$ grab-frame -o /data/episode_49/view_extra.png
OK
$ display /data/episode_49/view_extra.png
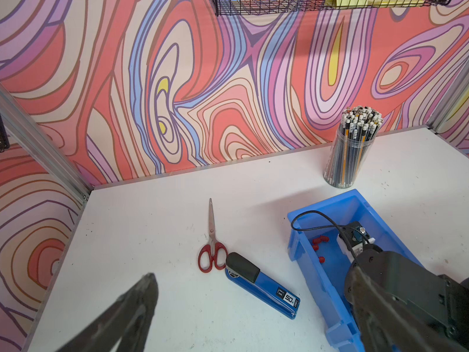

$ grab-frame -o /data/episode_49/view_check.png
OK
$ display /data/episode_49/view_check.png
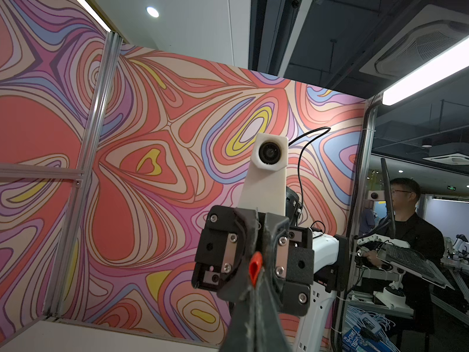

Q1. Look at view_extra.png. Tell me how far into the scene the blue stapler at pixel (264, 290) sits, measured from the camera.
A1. roughly 34.1 centimetres

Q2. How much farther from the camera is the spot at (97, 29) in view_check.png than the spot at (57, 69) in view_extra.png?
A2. 30.8 centimetres

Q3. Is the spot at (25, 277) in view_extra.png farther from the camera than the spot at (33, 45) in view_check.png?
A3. no

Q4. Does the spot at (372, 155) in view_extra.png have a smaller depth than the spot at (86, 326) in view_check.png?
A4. yes

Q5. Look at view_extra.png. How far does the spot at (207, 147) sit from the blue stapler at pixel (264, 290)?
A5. roughly 40.1 centimetres

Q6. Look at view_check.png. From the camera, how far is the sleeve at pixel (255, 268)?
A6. roughly 8.9 centimetres

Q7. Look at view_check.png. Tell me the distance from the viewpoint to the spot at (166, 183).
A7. roughly 76.1 centimetres

